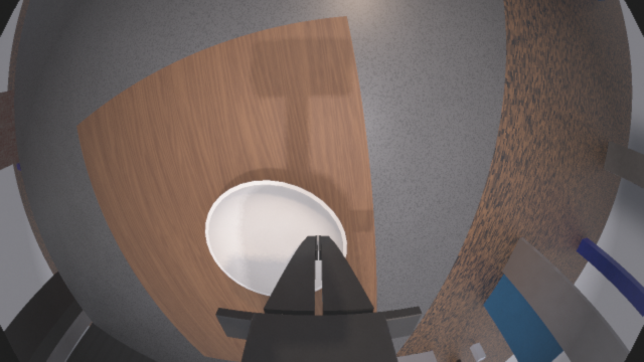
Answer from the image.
For the arm to point straight at the spot at pixel column 214, row 188, its up/down shift in the gripper's own frame is 33 millimeters up.
Measured in the wrist cam image, the spot at pixel column 100, row 263's vertical distance from the end effector's aim line is 122 millimeters down.
The Euclidean distance from the gripper fingertips to the spot at pixel column 300, row 2 is 193 millimeters.
